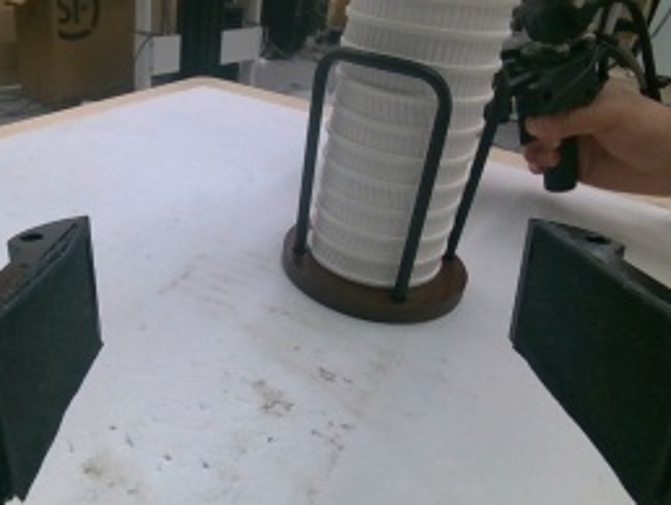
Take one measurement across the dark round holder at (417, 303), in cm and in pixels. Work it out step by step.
True span ~ 12.7 cm
Opposite edges: (365, 319), (412, 63)
Span in the image = sqrt((412 - 365)**2 + (319 - 63)**2) = 260 px
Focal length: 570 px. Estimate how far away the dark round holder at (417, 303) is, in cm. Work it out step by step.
Depth = focal length * true span / span in the image = 570 * 12.7 / 260 = 27.8 cm
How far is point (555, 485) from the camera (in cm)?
21.3
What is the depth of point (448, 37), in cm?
24.1
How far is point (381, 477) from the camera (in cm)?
20.8
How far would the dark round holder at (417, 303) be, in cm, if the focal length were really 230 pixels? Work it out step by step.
Depth = focal length * true span / span in the image = 230 * 12.7 / 260 = 11.2 cm
